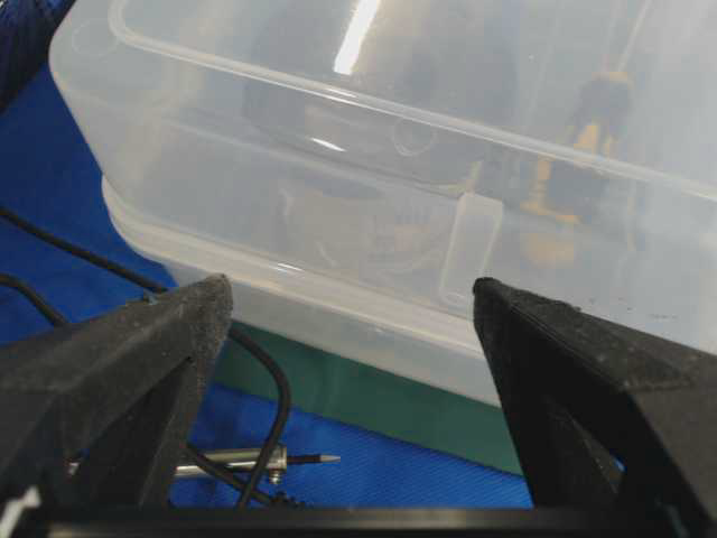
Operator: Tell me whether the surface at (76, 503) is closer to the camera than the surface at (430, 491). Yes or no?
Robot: yes
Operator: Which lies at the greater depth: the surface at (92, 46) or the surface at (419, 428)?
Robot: the surface at (419, 428)
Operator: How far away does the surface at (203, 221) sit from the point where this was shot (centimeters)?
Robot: 19.9 cm
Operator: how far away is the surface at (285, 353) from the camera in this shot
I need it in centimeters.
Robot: 26.2 cm
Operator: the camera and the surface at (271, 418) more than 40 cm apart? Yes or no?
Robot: no
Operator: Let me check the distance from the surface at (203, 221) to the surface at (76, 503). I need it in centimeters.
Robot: 11.3 cm
